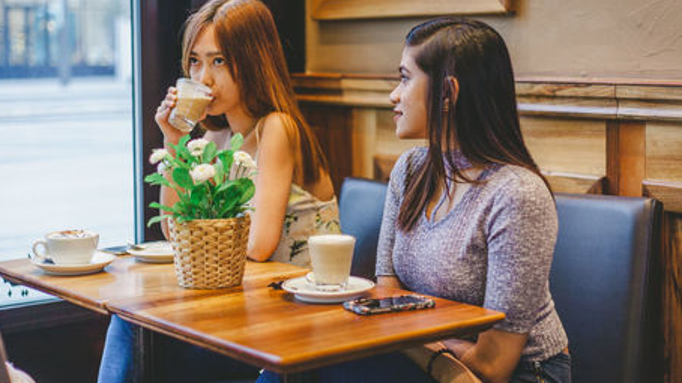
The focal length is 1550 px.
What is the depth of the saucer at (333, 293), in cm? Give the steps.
Endpoints: (281, 287), (373, 287)
Real size ≈ 15.7 cm
Size in the image = 373 − 281 = 92 px
Depth = focal length × real size / size in the image = 1550 × 15.7 / 92 = 264.5 cm
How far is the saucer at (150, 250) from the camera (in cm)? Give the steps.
Endpoints: (130, 255), (173, 251)
Real size ≈ 8.3 cm
Size in the image = √((173 − 130)² + (255 − 251)²) = 43 px
Depth = focal length × real size / size in the image = 1550 × 8.3 / 43 = 299.2 cm
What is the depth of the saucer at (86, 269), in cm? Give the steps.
Endpoints: (34, 265), (116, 256)
Real size ≈ 15.1 cm
Size in the image = √((116 − 34)² + (265 − 256)²) = 82 px
Depth = focal length × real size / size in the image = 1550 × 15.1 / 82 = 285.4 cm
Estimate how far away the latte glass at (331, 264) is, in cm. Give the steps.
Endpoints: (332, 233), (331, 287)
Real size ≈ 9.1 cm
Size in the image = √((332 − 331)² + (287 − 233)²) = 54 px
Depth = focal length × real size / size in the image = 1550 × 9.1 / 54 = 261.2 cm
